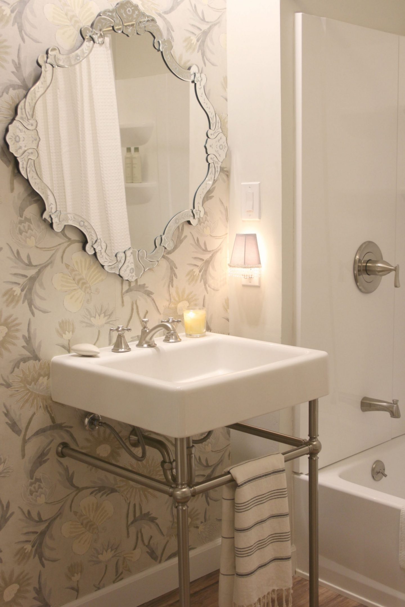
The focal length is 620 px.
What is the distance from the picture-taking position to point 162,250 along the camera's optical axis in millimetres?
2031

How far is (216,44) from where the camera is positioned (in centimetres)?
213

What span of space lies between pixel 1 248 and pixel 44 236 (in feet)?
0.44

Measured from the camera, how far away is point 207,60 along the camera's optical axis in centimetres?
211

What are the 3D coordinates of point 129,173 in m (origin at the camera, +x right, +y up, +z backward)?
(-0.22, 0.40, -1.91)

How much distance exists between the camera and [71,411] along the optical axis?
6.06ft

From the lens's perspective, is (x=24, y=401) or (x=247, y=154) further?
(x=247, y=154)

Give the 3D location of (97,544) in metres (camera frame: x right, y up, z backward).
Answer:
(-0.33, -0.75, -1.94)

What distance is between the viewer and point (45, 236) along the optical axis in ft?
5.74

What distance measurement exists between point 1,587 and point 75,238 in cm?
100

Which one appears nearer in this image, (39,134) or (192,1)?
(39,134)

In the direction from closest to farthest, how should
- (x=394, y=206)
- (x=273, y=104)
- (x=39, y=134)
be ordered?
(x=39, y=134) < (x=273, y=104) < (x=394, y=206)

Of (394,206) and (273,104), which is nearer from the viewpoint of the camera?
(273,104)

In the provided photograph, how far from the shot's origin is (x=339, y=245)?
2197 mm

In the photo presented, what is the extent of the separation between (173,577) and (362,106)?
1.77 meters

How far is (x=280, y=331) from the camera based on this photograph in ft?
6.86

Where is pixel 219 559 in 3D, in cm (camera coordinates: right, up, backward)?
(6, -94, -227)

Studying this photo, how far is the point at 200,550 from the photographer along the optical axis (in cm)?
221

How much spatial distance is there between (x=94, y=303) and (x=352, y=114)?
112 centimetres

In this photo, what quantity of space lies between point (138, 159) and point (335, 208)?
0.71 m

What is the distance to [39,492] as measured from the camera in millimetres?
1788

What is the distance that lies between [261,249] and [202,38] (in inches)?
29.0

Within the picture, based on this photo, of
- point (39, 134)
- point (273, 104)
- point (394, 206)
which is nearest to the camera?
point (39, 134)
